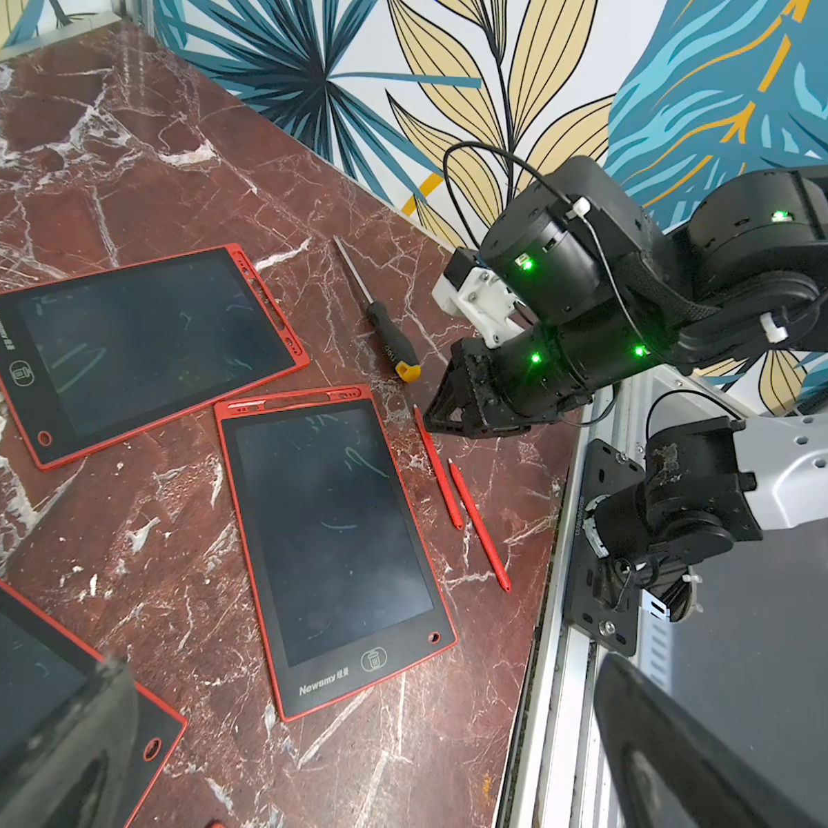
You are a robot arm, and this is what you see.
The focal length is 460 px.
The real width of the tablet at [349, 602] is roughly 14.2 cm.
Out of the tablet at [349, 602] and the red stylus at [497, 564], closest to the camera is the tablet.
